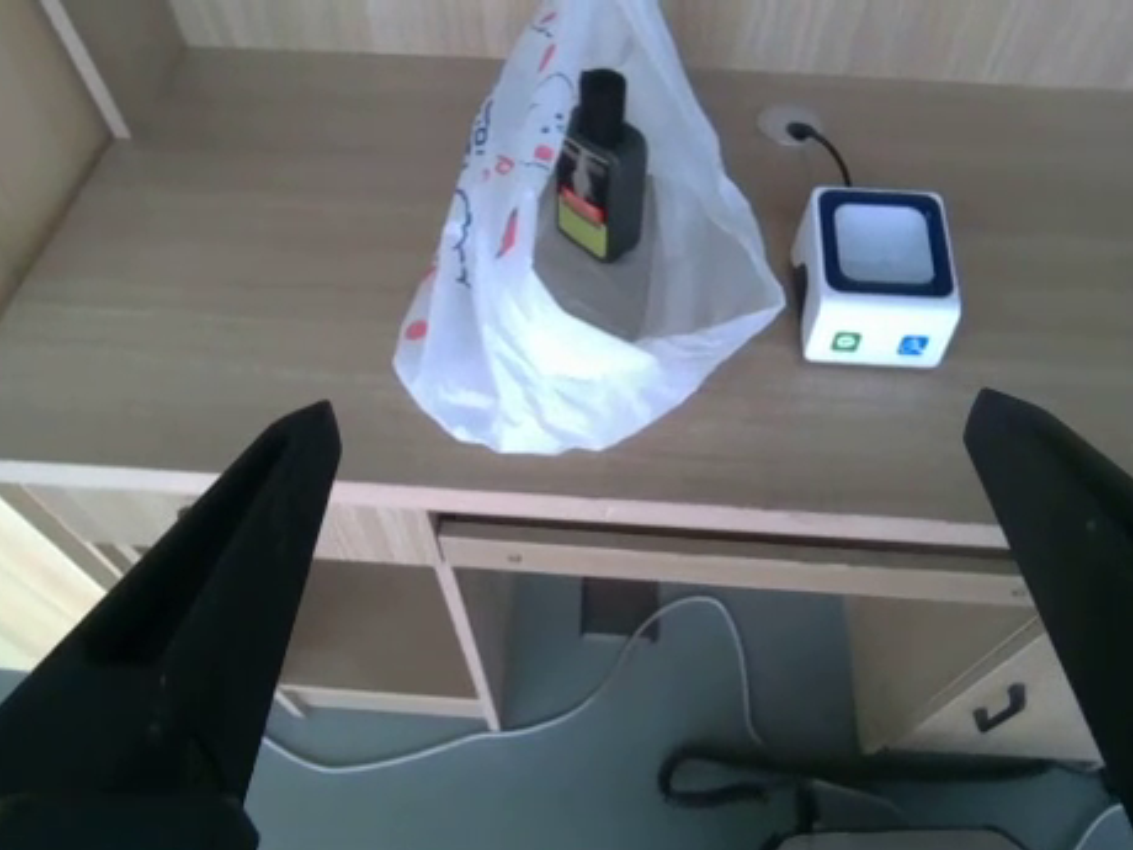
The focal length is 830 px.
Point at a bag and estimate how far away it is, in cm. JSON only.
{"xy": [550, 358], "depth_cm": 42.3}
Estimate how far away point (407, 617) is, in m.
1.047
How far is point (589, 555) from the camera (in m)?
0.580
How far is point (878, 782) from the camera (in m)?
1.034
